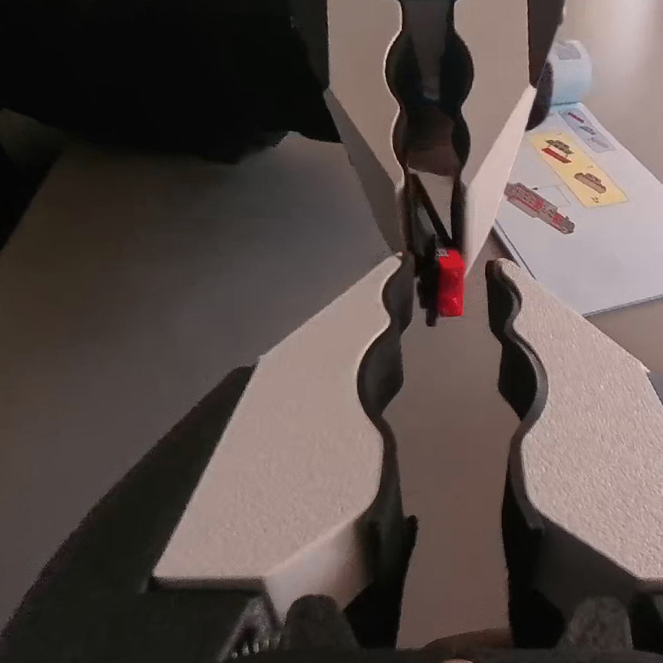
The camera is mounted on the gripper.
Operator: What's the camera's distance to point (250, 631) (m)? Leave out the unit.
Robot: 0.065
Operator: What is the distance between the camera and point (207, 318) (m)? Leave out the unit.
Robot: 0.278
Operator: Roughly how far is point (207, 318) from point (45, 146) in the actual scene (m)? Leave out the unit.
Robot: 0.195
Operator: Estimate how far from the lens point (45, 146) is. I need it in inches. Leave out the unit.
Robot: 15.4
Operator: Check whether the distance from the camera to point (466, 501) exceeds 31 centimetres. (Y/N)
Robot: N
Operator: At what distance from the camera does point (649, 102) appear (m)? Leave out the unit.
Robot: 0.389
